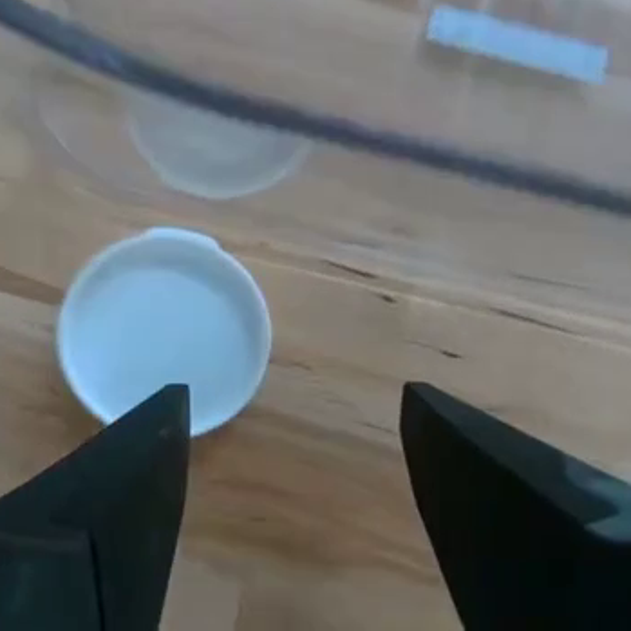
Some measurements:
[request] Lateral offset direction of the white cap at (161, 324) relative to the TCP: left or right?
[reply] I'd say left.
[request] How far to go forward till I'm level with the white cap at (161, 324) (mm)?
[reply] 19 mm or so.
